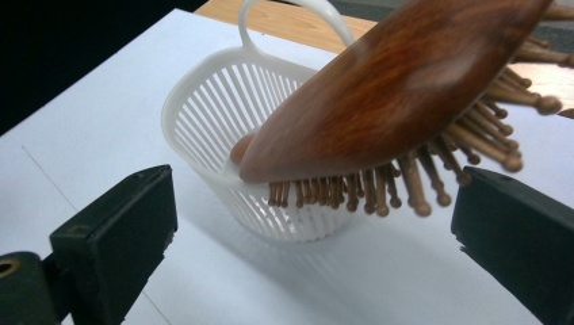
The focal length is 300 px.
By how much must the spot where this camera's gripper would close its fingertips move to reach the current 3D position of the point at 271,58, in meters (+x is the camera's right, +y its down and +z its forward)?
(-0.019, -0.076, 0.087)

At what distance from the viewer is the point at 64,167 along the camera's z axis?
32.4cm

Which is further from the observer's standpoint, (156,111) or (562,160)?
(156,111)

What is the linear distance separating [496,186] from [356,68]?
5.1 cm

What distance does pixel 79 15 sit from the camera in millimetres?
949

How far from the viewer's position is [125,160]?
310mm

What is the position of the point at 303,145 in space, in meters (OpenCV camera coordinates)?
(0.004, -0.004, 0.073)

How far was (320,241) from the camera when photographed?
21.8cm

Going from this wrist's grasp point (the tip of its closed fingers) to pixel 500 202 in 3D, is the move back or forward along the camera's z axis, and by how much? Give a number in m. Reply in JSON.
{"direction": "back", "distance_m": 0.036}

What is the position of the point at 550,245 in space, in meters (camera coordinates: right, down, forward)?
(0.059, 0.019, 0.065)

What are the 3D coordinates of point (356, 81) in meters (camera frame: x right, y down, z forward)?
(0.014, -0.016, 0.060)

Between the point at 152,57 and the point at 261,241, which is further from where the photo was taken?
the point at 152,57

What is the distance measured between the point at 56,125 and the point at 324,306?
1.282 ft

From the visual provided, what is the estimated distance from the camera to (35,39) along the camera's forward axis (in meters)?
0.899

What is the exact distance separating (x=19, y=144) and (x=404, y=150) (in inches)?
18.48

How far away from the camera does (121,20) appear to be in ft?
3.418

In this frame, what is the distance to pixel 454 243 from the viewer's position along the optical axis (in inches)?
7.79

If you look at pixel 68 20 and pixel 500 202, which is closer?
pixel 500 202

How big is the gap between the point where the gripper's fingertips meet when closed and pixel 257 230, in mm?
112

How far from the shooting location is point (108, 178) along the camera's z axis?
0.986 feet

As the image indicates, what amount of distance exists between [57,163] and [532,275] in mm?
412

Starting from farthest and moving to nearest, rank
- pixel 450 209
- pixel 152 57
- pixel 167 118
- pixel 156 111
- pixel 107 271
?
pixel 152 57 > pixel 156 111 > pixel 450 209 > pixel 167 118 > pixel 107 271

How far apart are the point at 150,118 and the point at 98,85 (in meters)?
0.131

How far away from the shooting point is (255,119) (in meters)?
0.258

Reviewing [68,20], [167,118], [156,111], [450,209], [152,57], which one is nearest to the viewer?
[167,118]

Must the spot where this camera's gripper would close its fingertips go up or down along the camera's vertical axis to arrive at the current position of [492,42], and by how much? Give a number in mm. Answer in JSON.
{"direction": "up", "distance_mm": 25}

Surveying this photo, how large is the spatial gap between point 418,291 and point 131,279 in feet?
0.577
